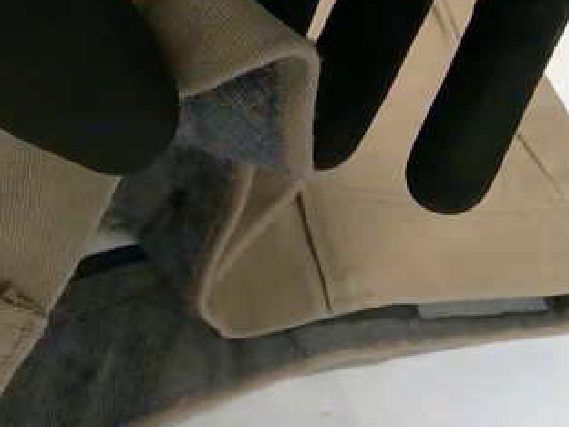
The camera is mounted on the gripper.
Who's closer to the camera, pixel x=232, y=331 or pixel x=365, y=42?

pixel x=365, y=42

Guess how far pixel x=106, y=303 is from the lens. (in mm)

192

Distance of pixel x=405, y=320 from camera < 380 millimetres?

yes

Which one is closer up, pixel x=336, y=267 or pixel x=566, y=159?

pixel x=336, y=267

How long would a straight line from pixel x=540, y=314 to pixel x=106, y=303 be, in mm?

180

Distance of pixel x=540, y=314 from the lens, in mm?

293

